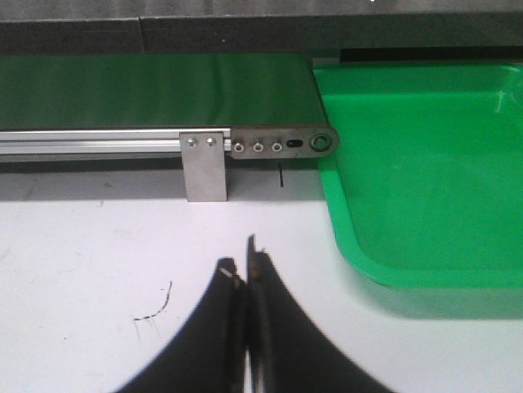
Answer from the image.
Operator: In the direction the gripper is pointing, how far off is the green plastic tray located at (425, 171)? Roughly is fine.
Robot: 27 cm.
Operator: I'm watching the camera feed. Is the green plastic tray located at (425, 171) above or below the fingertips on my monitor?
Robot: Above.
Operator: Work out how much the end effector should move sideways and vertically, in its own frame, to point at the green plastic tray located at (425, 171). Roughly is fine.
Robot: Right 16 cm / down 7 cm.
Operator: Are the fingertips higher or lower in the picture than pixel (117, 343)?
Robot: Higher.
